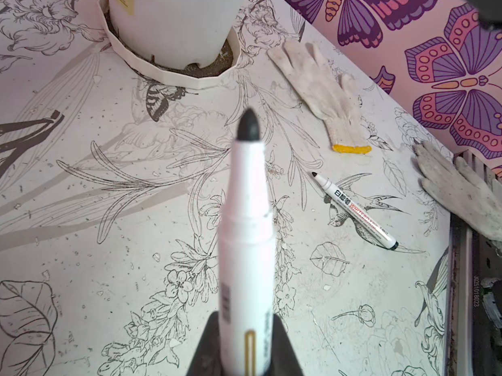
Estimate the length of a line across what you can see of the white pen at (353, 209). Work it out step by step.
Real size ≈ 12.8 cm
Endpoints: (313, 172), (396, 248)
Size in the image = √((396 − 313)² + (248 − 172)²) = 113 px
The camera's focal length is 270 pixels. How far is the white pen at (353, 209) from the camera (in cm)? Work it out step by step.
Distance = focal length × real size / size in the image = 270 × 12.8 / 113 = 30.6 cm
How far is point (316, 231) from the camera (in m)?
0.292
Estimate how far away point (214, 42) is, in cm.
30.6
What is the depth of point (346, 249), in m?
0.298
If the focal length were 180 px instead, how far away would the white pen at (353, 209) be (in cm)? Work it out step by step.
Distance = focal length × real size / size in the image = 180 × 12.8 / 113 = 20.4 cm
